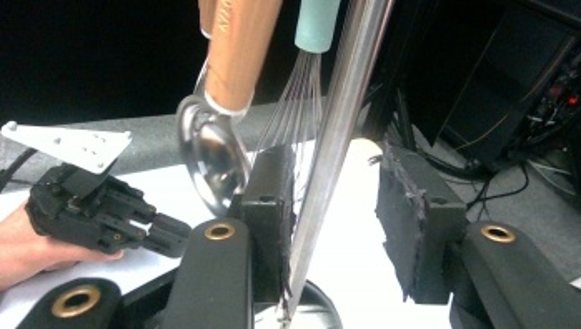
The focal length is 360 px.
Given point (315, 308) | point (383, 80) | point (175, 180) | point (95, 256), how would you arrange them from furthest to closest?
point (383, 80) → point (175, 180) → point (315, 308) → point (95, 256)

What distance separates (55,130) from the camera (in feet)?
0.946

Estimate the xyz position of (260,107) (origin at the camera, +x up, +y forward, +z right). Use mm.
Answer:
(251, 1584, -130)

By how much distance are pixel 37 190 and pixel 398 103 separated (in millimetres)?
1467

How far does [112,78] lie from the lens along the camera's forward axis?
1.235 metres

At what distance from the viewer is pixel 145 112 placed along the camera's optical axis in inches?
54.27

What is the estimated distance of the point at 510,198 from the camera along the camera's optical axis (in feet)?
5.139

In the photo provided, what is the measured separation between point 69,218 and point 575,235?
179.0 cm

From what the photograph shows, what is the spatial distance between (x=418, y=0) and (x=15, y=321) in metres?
1.389

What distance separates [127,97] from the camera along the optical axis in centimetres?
130.4

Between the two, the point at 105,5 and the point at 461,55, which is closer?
the point at 105,5

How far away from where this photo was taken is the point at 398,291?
0.413 meters

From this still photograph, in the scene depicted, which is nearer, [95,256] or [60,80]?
[95,256]

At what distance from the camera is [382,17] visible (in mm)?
147

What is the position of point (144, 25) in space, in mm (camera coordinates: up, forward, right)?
(442, 1151, -465)

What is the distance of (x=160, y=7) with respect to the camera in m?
1.131

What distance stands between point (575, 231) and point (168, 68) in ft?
5.692

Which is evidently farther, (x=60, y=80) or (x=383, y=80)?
(x=383, y=80)

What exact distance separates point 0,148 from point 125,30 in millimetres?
668

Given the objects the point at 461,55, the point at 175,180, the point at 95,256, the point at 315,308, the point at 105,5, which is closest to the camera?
the point at 95,256

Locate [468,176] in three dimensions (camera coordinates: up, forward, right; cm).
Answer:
(-5.7, 162.1, 81.1)

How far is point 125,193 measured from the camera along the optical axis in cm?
36.9

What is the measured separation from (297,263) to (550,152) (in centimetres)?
208.8
